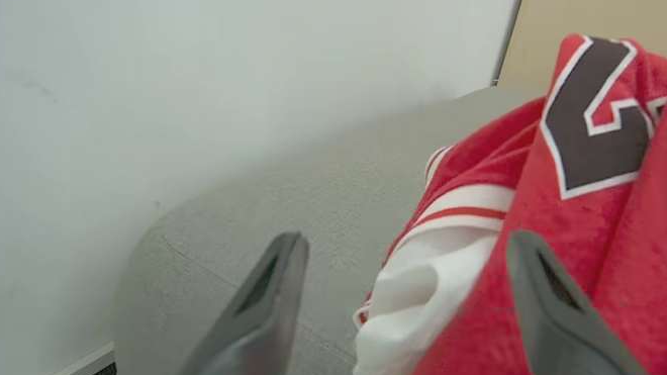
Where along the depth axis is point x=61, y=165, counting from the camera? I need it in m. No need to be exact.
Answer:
0.55
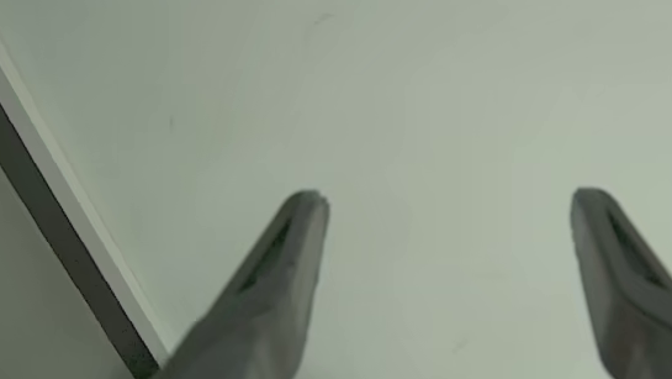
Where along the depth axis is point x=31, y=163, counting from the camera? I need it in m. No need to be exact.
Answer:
0.69
